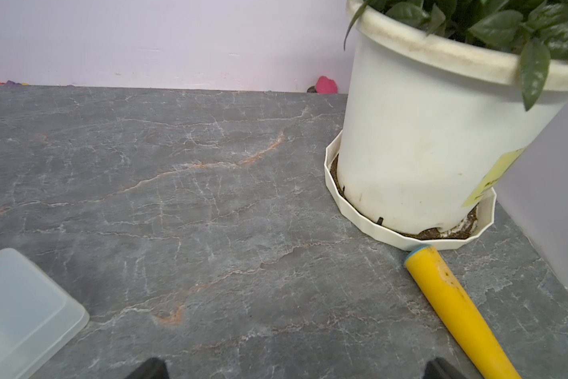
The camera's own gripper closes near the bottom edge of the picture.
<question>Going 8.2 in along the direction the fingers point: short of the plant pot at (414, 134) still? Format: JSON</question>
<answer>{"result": false}</answer>
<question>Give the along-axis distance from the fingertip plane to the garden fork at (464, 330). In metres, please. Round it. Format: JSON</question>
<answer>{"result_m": 0.07}</answer>
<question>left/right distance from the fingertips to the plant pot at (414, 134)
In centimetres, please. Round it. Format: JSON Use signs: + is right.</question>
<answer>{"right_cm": 8}</answer>
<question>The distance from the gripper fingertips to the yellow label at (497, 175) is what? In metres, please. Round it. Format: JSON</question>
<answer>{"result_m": 0.19}</answer>
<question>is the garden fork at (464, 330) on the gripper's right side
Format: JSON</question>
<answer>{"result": true}</answer>
